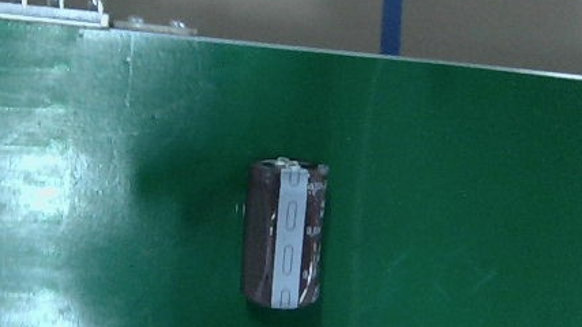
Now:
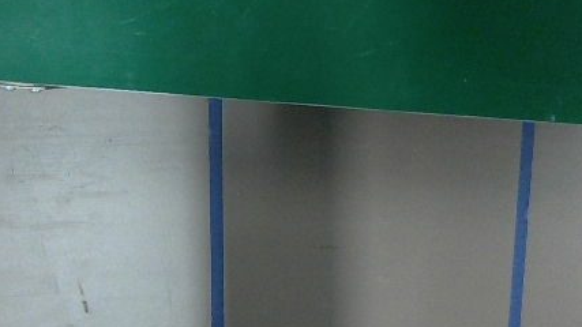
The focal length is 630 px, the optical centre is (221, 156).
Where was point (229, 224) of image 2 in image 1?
out of view
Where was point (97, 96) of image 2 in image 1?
out of view
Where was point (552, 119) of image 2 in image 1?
out of view
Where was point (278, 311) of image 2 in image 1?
out of view
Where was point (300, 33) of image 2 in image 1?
[541, 325]
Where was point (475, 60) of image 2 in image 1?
out of view
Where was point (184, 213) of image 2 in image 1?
out of view
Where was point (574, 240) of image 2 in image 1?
out of view
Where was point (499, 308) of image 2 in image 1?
out of view
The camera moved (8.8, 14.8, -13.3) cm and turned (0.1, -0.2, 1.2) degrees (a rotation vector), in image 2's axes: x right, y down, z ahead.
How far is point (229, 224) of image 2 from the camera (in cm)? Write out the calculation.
Same point in image 1: out of view, so can't triangulate
Depth by eye ≈ 48.8 cm
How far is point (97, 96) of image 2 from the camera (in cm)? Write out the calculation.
Same point in image 1: out of view, so can't triangulate
Depth by eye ≈ 46.8 cm
